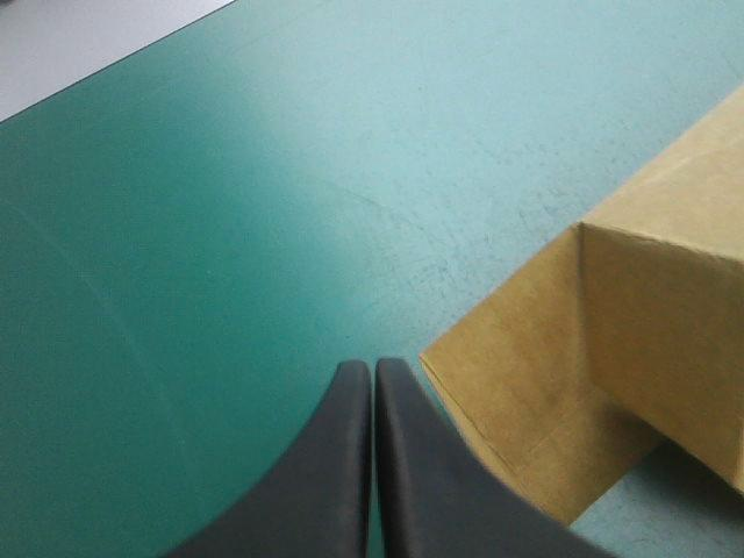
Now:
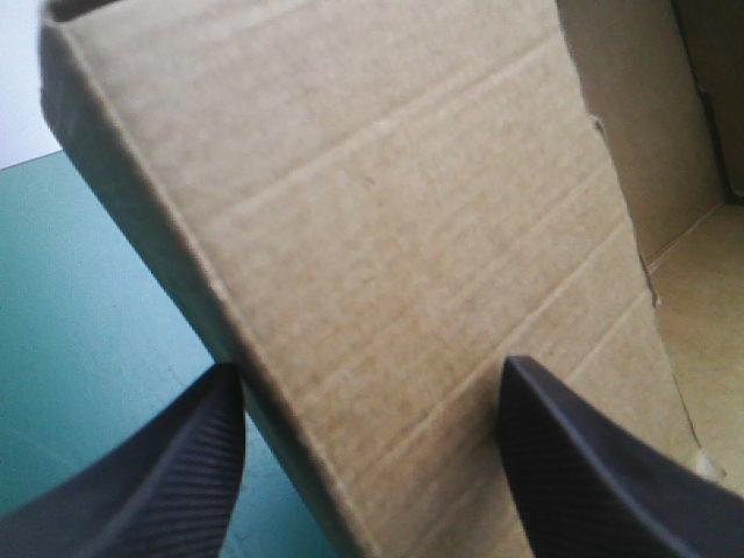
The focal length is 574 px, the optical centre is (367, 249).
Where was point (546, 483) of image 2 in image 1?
on the gripper
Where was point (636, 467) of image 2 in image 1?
on the gripper
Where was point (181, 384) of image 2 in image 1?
[498, 159]
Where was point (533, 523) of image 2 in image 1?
on the gripper
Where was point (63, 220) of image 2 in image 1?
[363, 18]
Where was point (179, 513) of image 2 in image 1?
on the gripper
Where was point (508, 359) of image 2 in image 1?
on the gripper
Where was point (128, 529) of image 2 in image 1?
on the gripper
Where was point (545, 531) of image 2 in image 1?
on the gripper
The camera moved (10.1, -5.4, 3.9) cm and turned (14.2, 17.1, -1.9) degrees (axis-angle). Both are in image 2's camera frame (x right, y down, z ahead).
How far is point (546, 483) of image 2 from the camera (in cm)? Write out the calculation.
Same point in image 1: it moves with the camera, so can't triangulate
Estimated depth ~ 9.4 cm
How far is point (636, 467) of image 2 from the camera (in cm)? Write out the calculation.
Same point in image 1: it moves with the camera, so can't triangulate
Estimated depth ~ 7.7 cm
